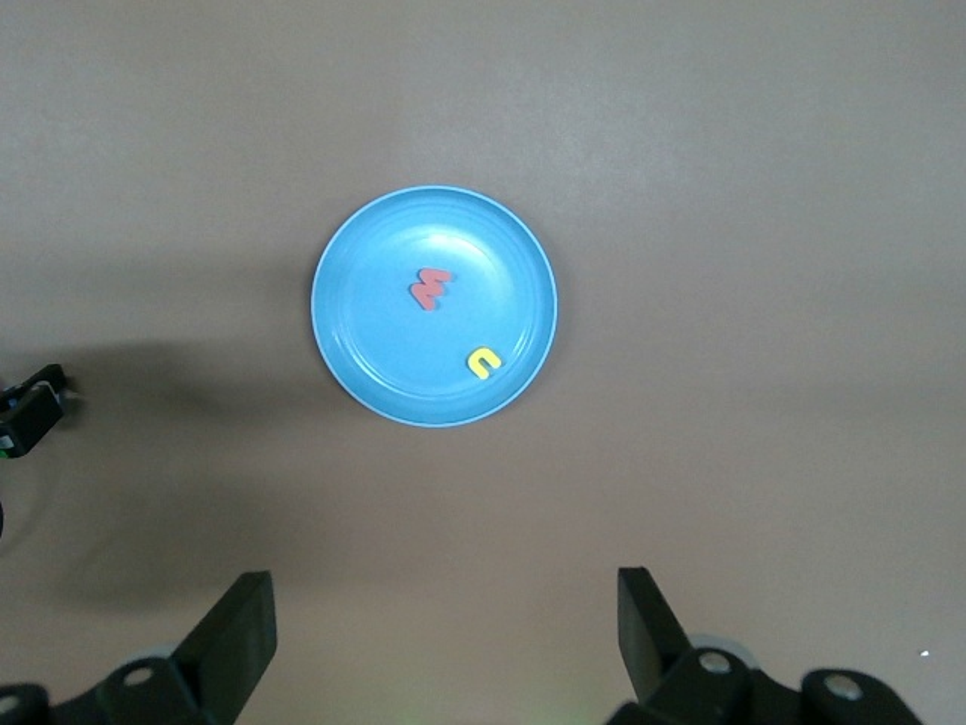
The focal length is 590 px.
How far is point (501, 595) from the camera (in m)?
0.58
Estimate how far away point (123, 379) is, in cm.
49.1
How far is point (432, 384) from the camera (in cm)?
50.6
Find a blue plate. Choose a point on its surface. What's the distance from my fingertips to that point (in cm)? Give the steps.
Where the fingertips would meet: at (447, 577), depth ≈ 16.4 cm
Blue plate: at (435, 305), depth ≈ 48.9 cm
Forward = object depth - fingertip depth = 48.9 - 16.4 = 32.5 cm
Right of the fingertips ≈ -3.2 cm
Down from the fingertips ≈ -10.9 cm
Straight-line distance = √(forward² + right² + down²) = √(32.5² + (-3.2)² + (-10.9)²) = 34.4 cm
